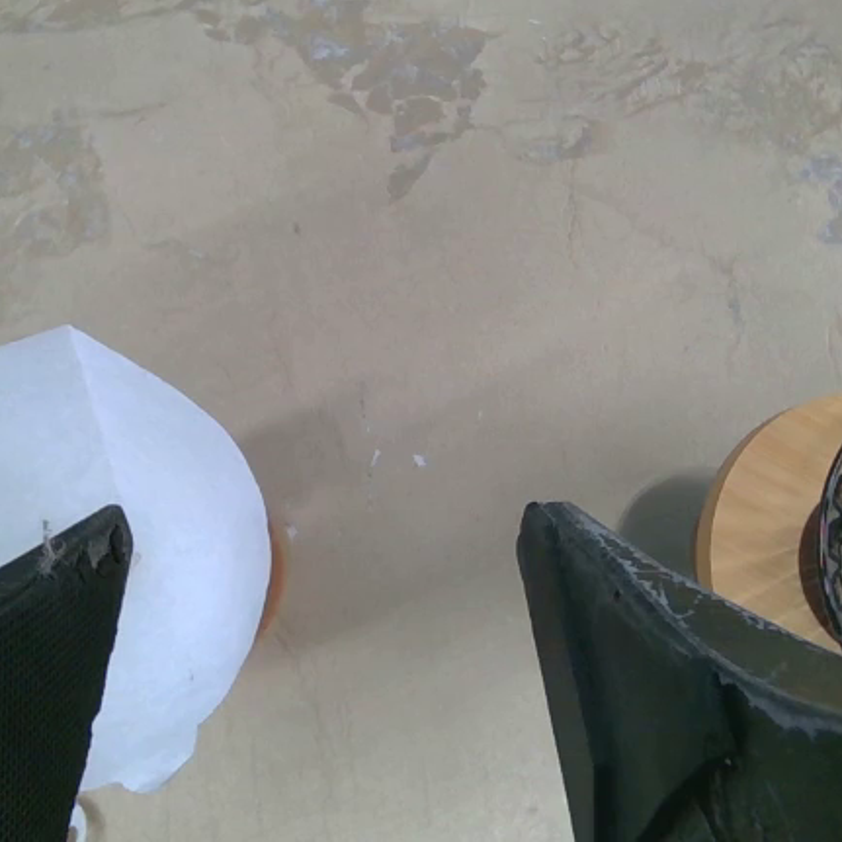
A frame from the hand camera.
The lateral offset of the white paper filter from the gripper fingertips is 77 millimetres left.
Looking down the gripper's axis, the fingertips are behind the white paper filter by 46 millimetres.
